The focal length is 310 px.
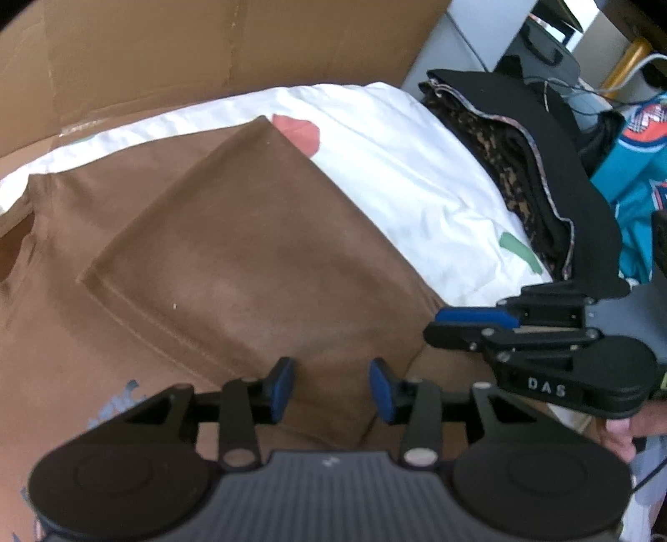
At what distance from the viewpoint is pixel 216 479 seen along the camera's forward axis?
0.165ft

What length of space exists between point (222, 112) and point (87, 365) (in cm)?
24.3

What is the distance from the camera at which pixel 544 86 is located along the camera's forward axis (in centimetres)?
45.7

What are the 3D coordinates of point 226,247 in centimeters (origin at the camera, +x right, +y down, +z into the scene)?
(-6.1, -2.3, 17.0)

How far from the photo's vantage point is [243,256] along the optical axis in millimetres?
170

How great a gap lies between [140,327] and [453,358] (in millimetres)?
181

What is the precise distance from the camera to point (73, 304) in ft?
0.411

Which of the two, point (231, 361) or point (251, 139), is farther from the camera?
point (251, 139)

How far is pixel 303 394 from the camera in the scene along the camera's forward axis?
152mm

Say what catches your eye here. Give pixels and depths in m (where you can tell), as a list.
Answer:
- teal garment (638, 167)
- brown T-shirt (250, 259): 0.171 m
- white sheet (396, 167): 0.258 m

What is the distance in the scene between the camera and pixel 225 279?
160 mm

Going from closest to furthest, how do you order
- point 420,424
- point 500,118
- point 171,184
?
point 420,424 < point 171,184 < point 500,118

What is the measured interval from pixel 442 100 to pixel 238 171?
9.77 inches

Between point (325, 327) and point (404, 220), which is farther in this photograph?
point (404, 220)

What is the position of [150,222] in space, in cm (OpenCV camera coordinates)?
(-11.1, -4.0, 16.2)

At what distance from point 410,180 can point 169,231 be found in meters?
0.199

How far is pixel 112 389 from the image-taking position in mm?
115

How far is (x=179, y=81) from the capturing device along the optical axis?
0.810 feet
